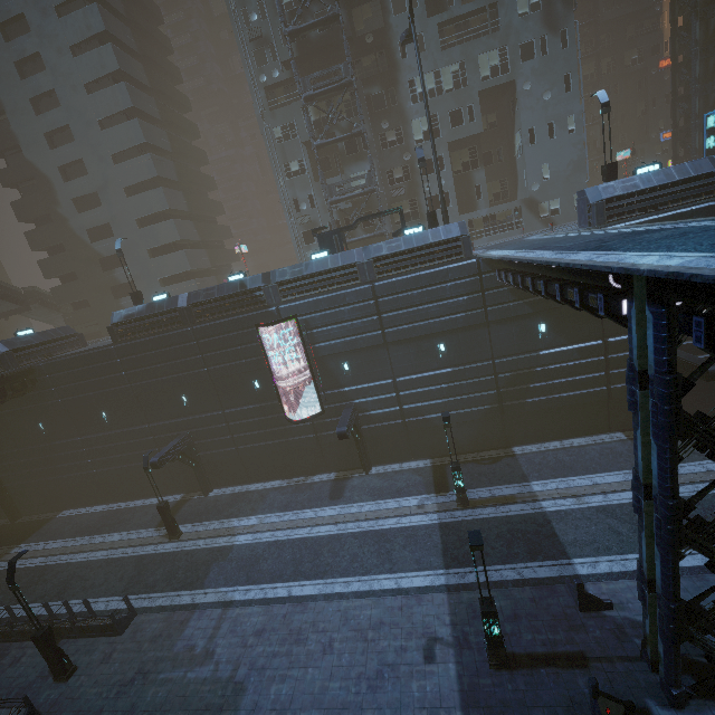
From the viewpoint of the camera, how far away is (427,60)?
29078mm

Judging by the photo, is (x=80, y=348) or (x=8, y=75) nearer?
(x=80, y=348)

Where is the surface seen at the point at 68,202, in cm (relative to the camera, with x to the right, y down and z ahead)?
(-2923, -1566, 3619)

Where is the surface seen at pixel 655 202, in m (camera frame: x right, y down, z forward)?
(15.13, -7.87, 18.17)

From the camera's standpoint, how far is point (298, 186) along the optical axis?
108 ft

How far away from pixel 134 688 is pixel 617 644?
57.1 feet

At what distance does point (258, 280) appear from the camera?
22.2 m

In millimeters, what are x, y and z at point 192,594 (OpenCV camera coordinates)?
(-8066, 11621, 17500)

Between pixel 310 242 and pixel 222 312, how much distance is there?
14.9m

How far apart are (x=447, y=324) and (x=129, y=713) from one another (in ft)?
70.7

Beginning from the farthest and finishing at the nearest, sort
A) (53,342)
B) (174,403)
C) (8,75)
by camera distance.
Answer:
1. (8,75)
2. (53,342)
3. (174,403)

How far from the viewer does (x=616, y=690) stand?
10.3 meters

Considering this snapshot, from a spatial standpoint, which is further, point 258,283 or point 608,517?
point 258,283

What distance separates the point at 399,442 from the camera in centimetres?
2369

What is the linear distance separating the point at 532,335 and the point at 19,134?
49.7 m

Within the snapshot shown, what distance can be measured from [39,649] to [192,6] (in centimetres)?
7879

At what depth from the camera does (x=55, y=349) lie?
87.8ft

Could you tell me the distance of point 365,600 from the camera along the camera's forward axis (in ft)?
49.1

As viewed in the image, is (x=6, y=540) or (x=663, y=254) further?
(x=6, y=540)

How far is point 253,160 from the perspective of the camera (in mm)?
62500

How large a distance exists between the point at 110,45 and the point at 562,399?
46619 millimetres

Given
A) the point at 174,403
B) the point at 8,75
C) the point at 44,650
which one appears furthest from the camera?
the point at 8,75

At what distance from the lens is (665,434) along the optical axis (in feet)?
24.8
